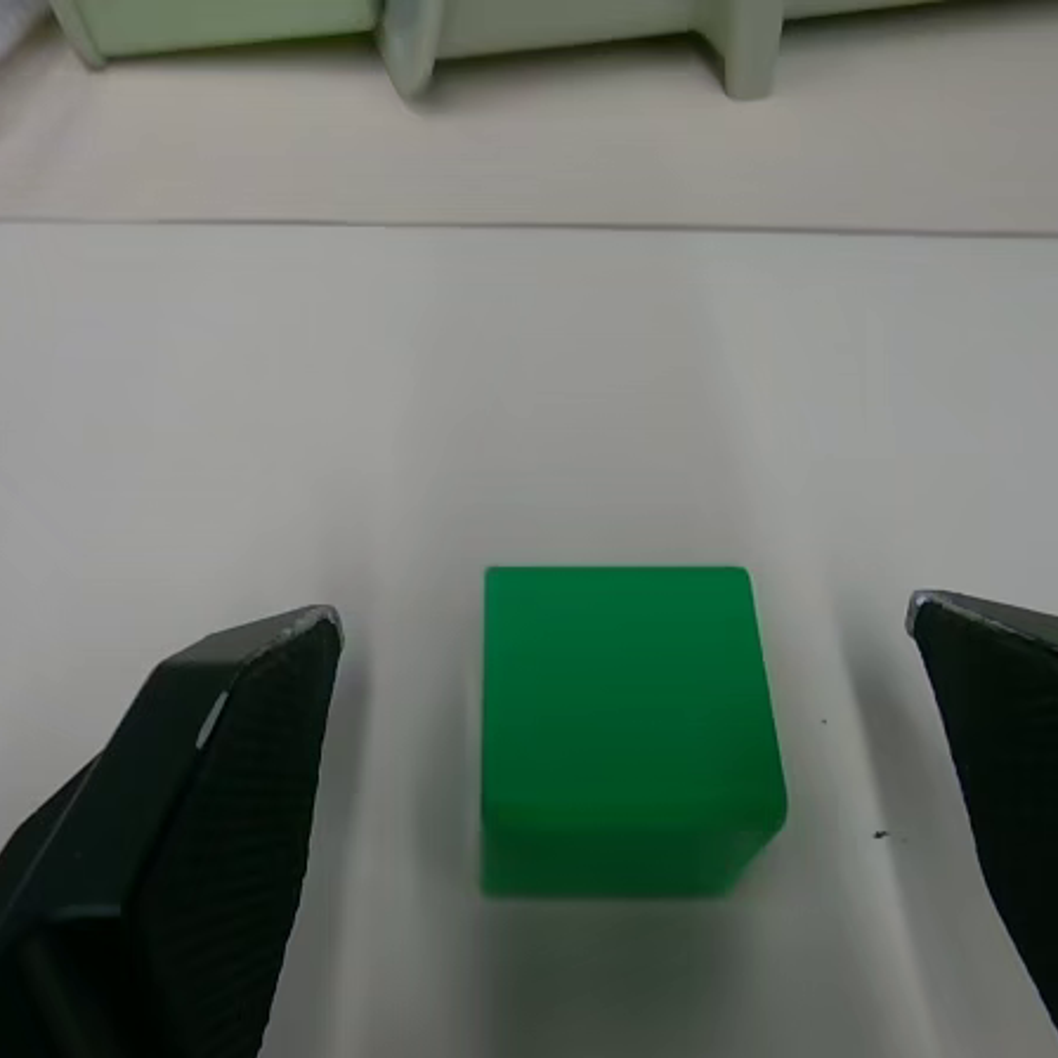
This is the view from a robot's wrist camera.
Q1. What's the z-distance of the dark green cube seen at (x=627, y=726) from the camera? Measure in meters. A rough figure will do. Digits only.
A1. 0.09

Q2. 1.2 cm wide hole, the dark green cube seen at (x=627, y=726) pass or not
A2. nope

